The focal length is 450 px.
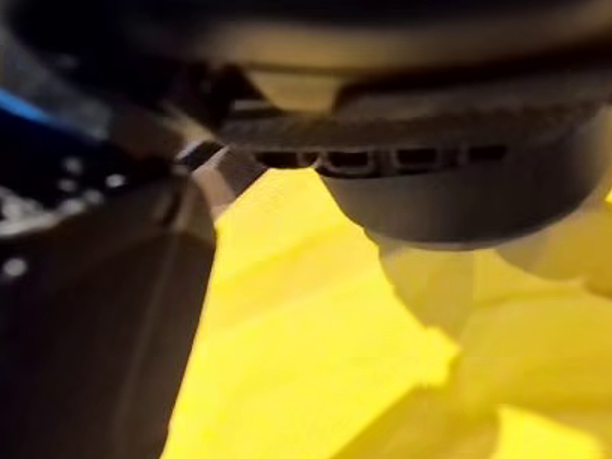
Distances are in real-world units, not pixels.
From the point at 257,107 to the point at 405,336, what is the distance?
119 mm

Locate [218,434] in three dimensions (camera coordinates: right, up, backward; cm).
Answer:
(-3.2, -7.6, -16.9)

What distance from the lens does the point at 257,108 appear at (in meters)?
0.06

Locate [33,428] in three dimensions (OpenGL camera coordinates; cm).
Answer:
(-2.9, -2.1, -5.0)

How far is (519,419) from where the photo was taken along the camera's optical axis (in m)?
0.11

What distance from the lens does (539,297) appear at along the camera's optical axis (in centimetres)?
14.0

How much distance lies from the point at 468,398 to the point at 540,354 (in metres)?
0.02

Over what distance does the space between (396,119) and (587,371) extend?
0.318 feet

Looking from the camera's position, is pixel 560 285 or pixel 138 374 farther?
pixel 560 285

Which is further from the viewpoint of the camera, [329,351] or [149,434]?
[329,351]

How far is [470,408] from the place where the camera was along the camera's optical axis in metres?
0.12

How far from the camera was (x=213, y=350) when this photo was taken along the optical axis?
0.21 m

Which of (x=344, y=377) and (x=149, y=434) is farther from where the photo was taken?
(x=344, y=377)

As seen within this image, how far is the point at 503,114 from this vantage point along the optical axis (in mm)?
61

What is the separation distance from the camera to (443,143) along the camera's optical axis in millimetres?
71

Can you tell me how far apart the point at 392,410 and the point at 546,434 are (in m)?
0.04

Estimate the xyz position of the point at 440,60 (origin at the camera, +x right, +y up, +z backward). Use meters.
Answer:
(0.015, 0.019, -0.051)

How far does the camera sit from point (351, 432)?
5.46 inches

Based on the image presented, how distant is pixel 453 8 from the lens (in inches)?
1.81
